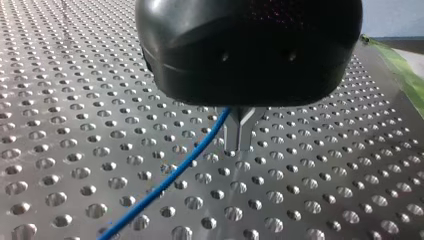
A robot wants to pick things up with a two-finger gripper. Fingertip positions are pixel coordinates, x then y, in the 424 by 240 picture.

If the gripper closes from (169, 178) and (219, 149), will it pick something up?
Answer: Yes

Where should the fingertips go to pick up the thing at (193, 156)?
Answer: [[157, 183], [226, 144]]

